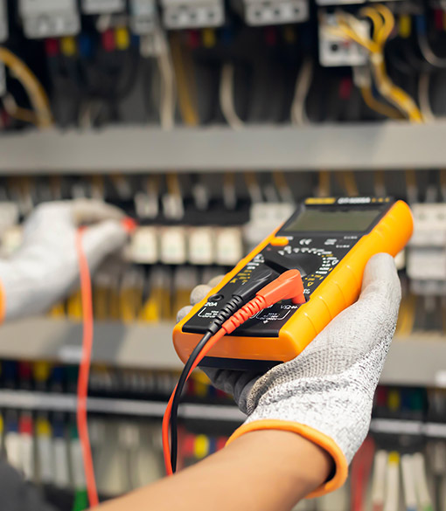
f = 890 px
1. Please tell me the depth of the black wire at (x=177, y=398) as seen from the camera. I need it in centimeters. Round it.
It's roughly 61 centimeters from the lens.
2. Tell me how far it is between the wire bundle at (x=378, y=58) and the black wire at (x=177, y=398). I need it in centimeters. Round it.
Roughly 63 centimeters in a straight line.
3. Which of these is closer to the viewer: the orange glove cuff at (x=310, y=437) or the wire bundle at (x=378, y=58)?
Pretty sure it's the orange glove cuff.
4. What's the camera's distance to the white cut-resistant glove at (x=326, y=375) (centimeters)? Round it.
About 62 centimeters from the camera.
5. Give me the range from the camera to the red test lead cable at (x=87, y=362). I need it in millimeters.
Close to 1203 millimeters.
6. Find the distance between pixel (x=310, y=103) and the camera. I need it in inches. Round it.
51 inches.
